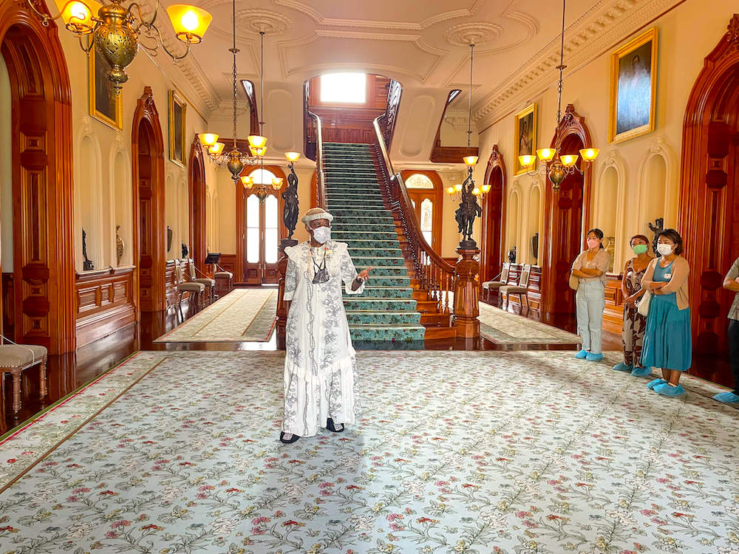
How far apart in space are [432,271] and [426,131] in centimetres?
766

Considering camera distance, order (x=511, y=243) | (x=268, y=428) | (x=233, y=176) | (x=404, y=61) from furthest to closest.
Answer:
1. (x=511, y=243)
2. (x=404, y=61)
3. (x=233, y=176)
4. (x=268, y=428)

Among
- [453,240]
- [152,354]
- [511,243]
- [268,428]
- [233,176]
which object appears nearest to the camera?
[268,428]

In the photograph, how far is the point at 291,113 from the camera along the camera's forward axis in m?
14.8

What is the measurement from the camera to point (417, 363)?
6.64 metres

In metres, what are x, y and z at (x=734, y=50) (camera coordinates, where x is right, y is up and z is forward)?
(4.64, 2.88, 6.75)

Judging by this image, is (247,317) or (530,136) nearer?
(247,317)

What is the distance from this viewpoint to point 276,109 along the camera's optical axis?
48.2 feet

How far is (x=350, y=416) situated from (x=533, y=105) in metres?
10.7

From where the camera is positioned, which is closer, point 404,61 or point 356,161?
point 404,61

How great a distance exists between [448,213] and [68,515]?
59.2ft

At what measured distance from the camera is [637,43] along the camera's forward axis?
877 cm

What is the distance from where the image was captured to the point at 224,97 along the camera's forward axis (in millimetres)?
15727

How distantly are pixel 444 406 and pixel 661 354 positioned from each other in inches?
92.1

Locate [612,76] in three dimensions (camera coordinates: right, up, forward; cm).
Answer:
(430, 355, 939)

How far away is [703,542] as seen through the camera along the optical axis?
2668 mm

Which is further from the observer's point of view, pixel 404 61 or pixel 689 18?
pixel 404 61

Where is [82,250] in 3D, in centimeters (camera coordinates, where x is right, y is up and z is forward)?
(-411, 39, 759)

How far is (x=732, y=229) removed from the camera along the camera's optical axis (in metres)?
7.43

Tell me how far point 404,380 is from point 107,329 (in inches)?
201

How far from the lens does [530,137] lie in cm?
1279

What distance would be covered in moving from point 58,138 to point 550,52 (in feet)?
31.2

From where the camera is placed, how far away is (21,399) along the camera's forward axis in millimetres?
4684
